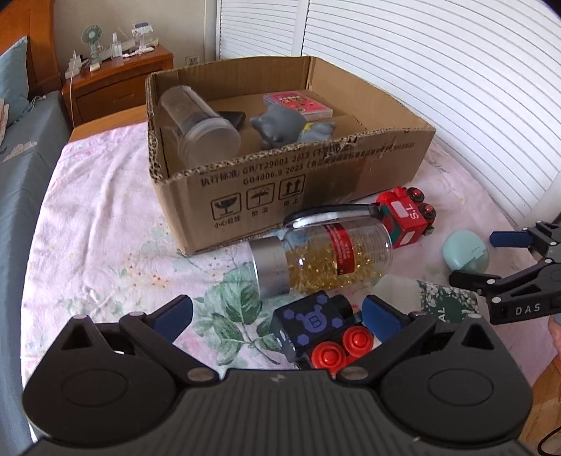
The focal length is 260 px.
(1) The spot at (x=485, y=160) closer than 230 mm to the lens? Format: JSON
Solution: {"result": false}
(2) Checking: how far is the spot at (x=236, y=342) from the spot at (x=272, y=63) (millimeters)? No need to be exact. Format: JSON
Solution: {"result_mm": 363}
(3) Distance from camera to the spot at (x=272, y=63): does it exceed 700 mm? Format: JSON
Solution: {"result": false}
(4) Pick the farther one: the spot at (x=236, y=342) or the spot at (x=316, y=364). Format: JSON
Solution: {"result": "spot at (x=236, y=342)"}
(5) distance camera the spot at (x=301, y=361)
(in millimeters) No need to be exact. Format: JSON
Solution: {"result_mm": 133}
